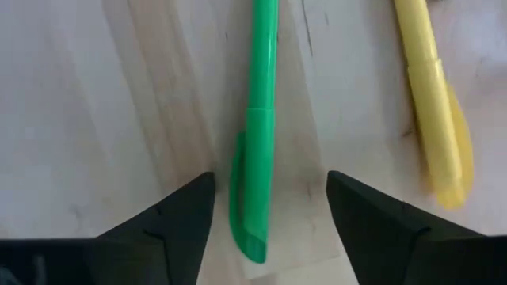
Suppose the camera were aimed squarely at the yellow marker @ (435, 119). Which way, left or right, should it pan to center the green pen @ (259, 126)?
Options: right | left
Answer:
left
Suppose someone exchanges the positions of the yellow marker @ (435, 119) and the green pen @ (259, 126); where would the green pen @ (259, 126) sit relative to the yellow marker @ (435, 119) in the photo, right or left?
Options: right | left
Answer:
right
